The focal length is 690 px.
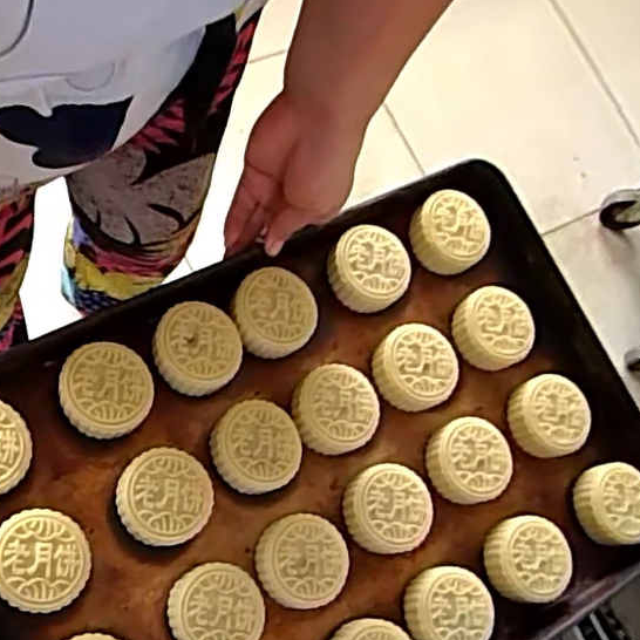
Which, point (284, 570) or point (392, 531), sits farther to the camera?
point (392, 531)

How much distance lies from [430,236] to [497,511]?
253 millimetres

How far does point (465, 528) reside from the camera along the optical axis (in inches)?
24.02

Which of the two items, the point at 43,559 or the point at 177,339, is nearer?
the point at 43,559

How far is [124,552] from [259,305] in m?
0.227

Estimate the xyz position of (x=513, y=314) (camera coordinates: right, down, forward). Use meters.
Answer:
(0.168, 0.005, 0.691)

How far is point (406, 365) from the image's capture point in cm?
62.0

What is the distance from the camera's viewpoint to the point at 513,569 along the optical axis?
0.591 m

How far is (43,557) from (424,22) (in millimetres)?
418

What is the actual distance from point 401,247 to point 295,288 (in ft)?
0.368

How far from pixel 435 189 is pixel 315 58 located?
0.779 feet

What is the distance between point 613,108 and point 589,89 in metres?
0.101

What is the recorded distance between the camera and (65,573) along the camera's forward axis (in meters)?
0.430

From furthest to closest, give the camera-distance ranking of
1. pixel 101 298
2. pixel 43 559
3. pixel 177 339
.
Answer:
1. pixel 101 298
2. pixel 177 339
3. pixel 43 559

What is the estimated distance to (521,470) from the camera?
670 mm

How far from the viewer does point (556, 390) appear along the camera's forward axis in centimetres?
68.0

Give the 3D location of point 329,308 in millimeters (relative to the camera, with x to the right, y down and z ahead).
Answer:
(5, -4, 655)

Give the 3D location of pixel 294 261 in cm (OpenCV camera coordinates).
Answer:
(-2.8, -4.7, 67.3)

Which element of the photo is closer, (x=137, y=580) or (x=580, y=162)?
(x=137, y=580)

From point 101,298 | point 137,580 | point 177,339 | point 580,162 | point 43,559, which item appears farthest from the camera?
point 580,162

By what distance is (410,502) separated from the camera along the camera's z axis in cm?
57.0

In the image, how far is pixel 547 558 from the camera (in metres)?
0.603

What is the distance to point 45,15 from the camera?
274 millimetres
